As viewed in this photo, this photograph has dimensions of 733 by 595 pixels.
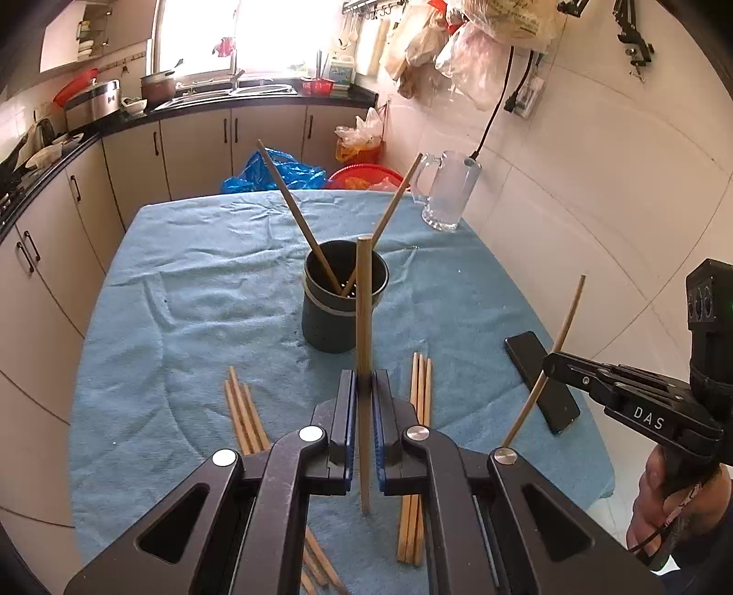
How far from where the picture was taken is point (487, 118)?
58.0 centimetres

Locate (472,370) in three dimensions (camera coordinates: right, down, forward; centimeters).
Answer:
(13.7, 8.2, 33.4)

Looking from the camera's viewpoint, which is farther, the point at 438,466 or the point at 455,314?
the point at 455,314

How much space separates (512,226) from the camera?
604mm

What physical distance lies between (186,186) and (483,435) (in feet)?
5.159

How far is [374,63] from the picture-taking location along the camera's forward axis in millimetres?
1034

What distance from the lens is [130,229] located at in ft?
1.217

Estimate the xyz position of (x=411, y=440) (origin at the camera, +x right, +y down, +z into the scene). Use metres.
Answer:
(0.014, 0.039, 0.074)

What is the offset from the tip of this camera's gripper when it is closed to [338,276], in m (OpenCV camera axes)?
(-0.027, -0.065, 0.167)

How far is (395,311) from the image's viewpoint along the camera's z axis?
375 millimetres

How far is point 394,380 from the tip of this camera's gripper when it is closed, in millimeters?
186

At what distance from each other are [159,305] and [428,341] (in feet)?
1.164

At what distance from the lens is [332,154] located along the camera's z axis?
1.324 meters

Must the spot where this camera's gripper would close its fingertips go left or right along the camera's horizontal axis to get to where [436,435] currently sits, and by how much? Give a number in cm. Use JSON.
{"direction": "right", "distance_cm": 2.2}

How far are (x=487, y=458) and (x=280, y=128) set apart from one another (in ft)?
4.751

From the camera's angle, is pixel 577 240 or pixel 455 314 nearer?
pixel 455 314

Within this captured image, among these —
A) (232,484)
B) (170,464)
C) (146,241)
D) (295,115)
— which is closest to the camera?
(232,484)

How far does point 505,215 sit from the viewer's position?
618mm

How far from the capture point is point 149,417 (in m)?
0.209

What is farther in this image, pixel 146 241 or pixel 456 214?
pixel 456 214

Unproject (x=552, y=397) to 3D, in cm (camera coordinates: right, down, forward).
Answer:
(26.3, 12.8, 31.5)

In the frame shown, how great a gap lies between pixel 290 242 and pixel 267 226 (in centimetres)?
6.0

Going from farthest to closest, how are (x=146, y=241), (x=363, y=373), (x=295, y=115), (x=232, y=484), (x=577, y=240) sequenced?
(x=295, y=115)
(x=577, y=240)
(x=146, y=241)
(x=363, y=373)
(x=232, y=484)

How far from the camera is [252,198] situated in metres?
0.487

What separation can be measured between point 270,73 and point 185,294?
1.748 meters

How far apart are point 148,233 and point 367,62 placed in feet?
4.522

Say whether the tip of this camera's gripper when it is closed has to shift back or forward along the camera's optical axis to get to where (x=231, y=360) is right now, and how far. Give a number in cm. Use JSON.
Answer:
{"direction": "forward", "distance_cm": 14.8}
